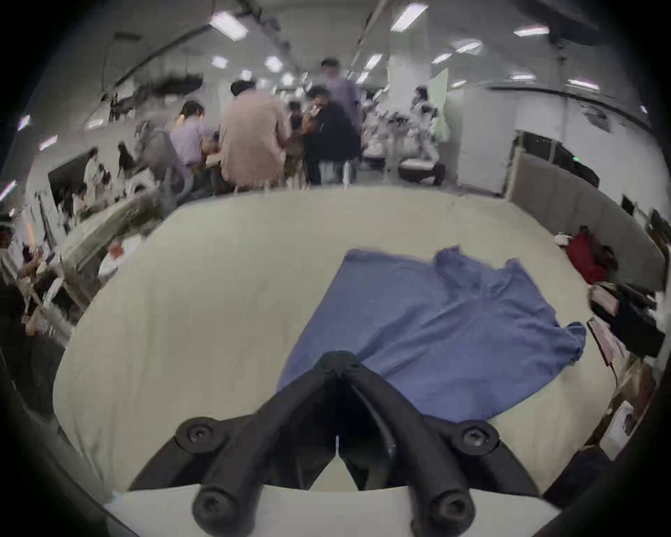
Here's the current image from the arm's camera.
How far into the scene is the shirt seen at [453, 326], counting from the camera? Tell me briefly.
About 292 mm.
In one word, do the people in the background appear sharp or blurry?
Blurry
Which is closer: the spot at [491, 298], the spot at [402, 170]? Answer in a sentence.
The nearer one is the spot at [491, 298].
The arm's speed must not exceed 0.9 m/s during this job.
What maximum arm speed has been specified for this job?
0.9 m/s
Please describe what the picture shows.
A black gripper faces a pale covered table with a blue garment lying on it, while several people gather in a brightly lit room behind.
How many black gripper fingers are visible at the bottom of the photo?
Two fingers
